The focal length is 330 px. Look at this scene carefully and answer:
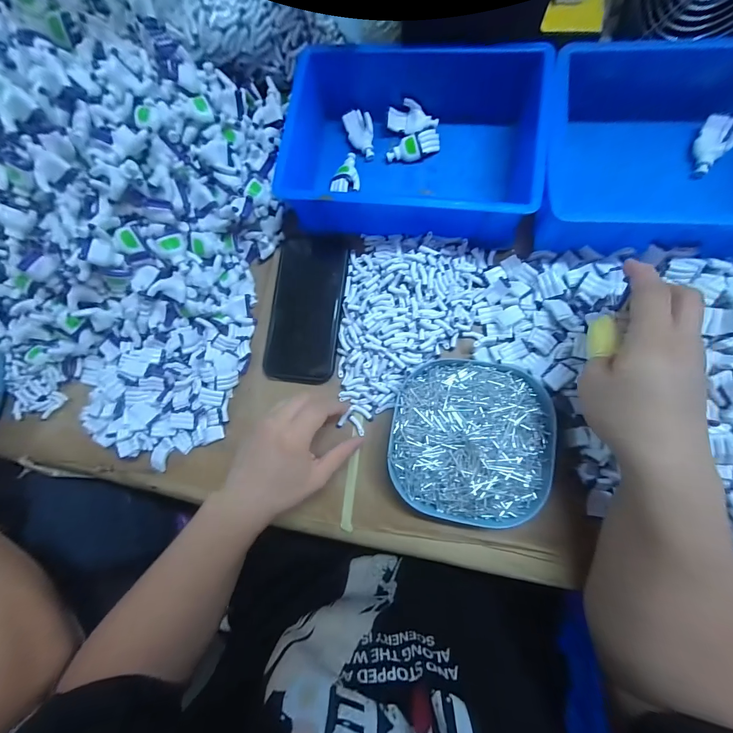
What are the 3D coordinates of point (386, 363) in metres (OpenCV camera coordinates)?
(0.020, -0.003, 0.327)

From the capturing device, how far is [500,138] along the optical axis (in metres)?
0.36

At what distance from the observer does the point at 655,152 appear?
1.170 feet

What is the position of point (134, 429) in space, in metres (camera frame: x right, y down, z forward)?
(-0.247, 0.067, 0.351)

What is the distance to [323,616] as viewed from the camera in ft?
1.02

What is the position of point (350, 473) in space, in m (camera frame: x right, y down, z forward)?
(-0.017, 0.109, 0.339)

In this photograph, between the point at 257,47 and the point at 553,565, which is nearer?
the point at 553,565

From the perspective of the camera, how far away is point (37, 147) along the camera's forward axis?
0.30 metres

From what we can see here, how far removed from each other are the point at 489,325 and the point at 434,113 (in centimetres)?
25.2

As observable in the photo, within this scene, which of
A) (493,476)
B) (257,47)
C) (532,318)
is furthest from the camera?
(257,47)

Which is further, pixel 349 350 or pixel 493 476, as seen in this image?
pixel 349 350

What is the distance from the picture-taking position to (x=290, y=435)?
27.0 centimetres

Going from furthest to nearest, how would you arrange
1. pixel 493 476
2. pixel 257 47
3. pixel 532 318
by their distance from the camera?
pixel 257 47 → pixel 532 318 → pixel 493 476

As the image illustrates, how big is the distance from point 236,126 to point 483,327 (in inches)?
13.49

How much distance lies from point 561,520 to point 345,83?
506 mm

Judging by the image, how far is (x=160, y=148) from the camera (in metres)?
0.33

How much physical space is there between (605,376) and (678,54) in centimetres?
32.7

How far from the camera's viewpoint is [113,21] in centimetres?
33.5

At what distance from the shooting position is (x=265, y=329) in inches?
14.50

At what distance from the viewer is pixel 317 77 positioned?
357mm

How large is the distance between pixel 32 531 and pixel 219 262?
0.48 metres

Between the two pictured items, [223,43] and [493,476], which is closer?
[493,476]

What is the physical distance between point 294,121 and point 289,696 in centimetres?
48.1
